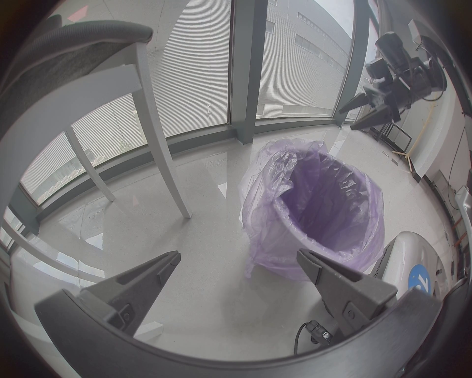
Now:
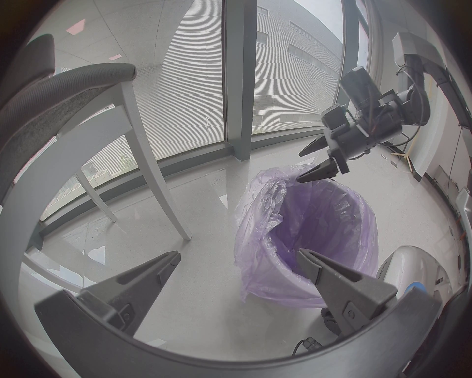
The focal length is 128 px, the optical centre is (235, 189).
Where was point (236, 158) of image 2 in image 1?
[238, 140]
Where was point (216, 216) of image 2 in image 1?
[218, 196]
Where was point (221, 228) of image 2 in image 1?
[222, 208]
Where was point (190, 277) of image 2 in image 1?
[190, 256]
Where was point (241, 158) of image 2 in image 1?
[244, 141]
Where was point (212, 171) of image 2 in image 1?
[214, 153]
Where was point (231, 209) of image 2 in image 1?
[232, 190]
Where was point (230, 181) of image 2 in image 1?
[232, 162]
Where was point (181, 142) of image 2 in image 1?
[183, 123]
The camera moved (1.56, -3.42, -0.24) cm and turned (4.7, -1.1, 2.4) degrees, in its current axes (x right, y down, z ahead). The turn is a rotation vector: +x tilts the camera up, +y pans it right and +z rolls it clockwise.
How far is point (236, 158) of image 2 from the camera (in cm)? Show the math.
Same point in image 1: (238, 140)
Lens distortion: small
With the camera's turn undone = (238, 140) rotated by (-4.7, 1.1, -2.4) degrees = (239, 152)
Disparity in y = 152 − 158 = -6 px, too small to triangulate
Estimated depth ≈ 71.6 cm
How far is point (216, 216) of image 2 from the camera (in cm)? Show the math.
Same point in image 1: (218, 196)
Lens distortion: small
With the camera's turn undone = (218, 196) rotated by (-4.7, 1.1, -2.4) degrees = (221, 207)
Disparity in y = 207 − 216 = -9 px, too small to triangulate
Estimated depth ≈ 45.0 cm
